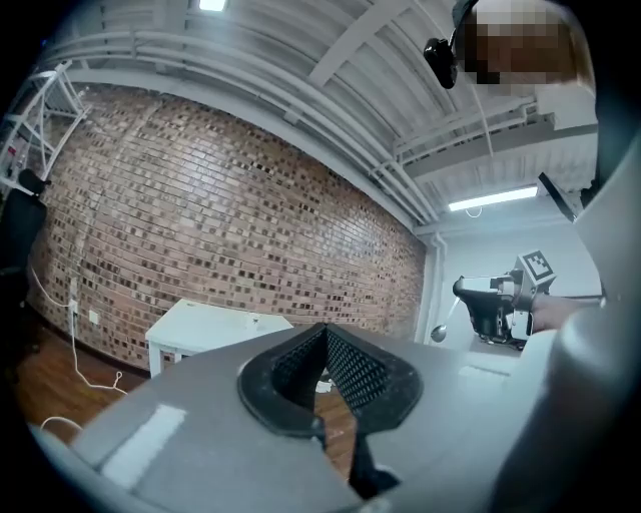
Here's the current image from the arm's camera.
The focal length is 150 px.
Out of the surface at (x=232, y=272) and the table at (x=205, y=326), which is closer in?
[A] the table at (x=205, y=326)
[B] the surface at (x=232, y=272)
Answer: A
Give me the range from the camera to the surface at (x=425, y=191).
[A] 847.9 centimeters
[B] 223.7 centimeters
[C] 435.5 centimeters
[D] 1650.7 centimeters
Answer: B
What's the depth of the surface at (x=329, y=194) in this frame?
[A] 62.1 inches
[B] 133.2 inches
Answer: A
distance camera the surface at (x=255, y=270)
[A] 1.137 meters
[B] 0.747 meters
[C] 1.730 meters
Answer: A
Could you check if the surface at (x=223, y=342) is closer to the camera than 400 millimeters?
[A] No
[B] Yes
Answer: A
